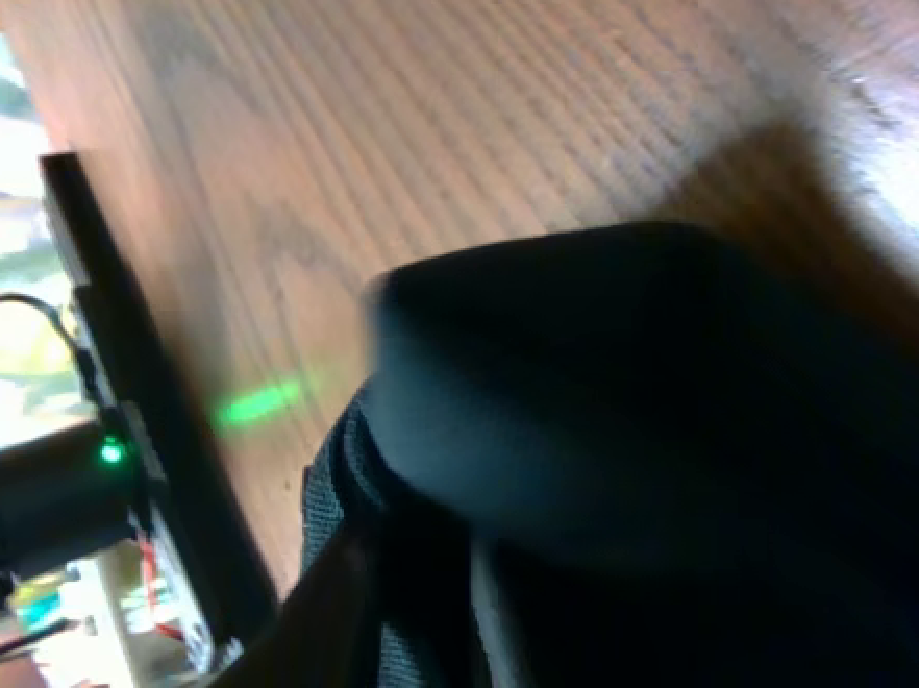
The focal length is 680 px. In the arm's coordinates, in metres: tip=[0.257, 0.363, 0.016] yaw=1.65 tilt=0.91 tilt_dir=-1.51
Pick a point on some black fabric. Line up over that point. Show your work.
Black fabric: at (772, 511)
Going straight down, the gripper lands at: (568, 477)
Gap right in the picture ≈ 0.037 m
Gap up in the picture ≈ 0.026 m (measured parallel to the ground, though from here the point appears below the landing spot)
Picture right, in the arm's axes = (cos(yaw), sin(yaw)) = (cos(1.65), sin(1.65)) = (-0.079, 0.997)
Picture up, in the arm's axes = (-sin(yaw), cos(yaw)) = (-0.997, -0.079)
Move = gap right × picture right + gap up × picture up = 0.037 × (-0.079, 0.997) + 0.026 × (-0.997, -0.079) = (-0.029, 0.035) m
New position = tip + move = (0.257, 0.363) + (-0.029, 0.035) = (0.228, 0.398) m
Length of the move = √((-0.029)² + 0.035²) = 0.045 m
Already lined up (within 0.02 m)? 0.045 ≥ 0.02, so no
